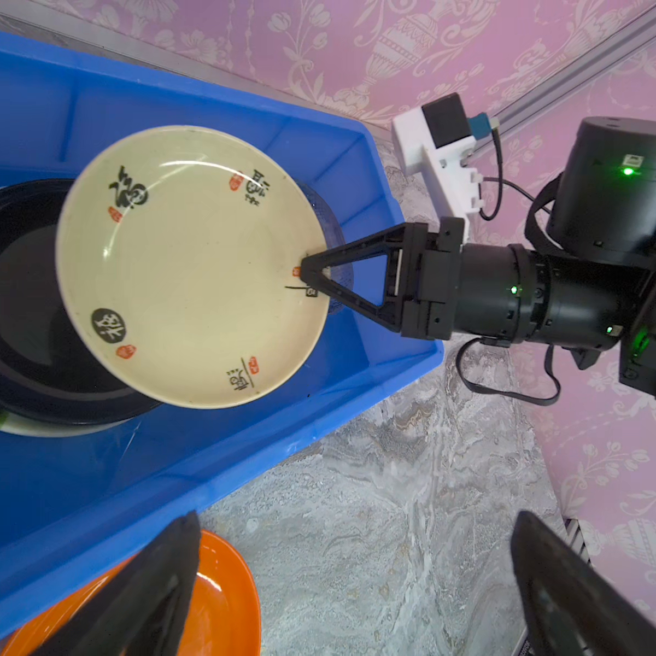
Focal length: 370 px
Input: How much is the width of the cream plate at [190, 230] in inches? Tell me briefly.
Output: Around 5.3 inches, I'd say.
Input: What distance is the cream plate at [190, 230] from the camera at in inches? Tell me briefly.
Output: 8.7 inches, roughly.
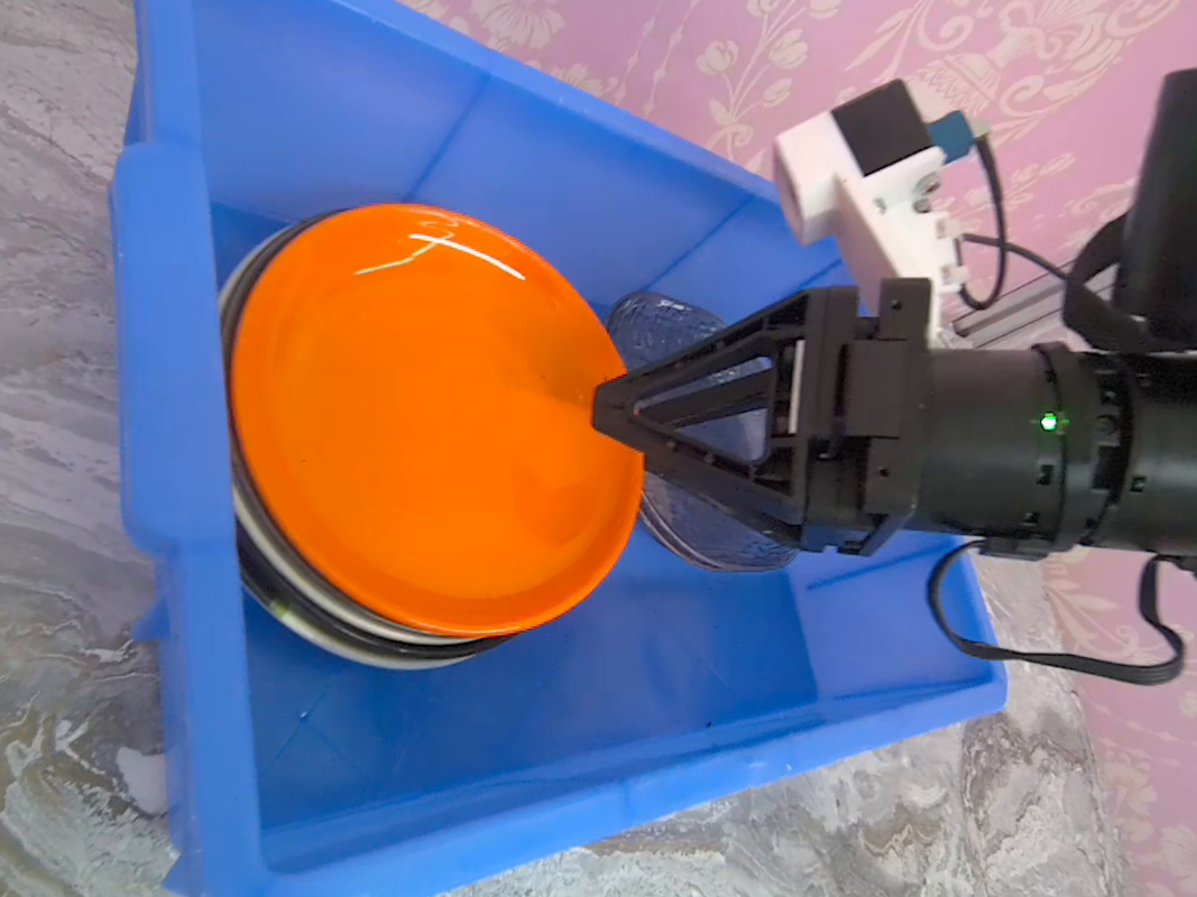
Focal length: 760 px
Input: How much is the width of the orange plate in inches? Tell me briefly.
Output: Around 5.9 inches, I'd say.
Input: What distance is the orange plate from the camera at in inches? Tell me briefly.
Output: 10.7 inches, roughly.
